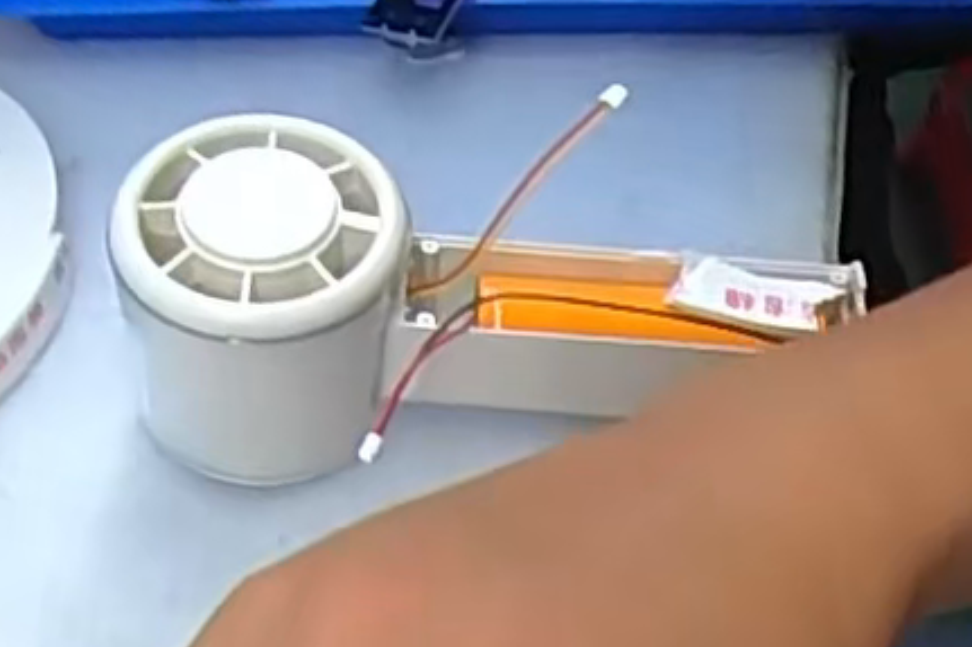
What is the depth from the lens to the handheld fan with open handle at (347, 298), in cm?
29.6
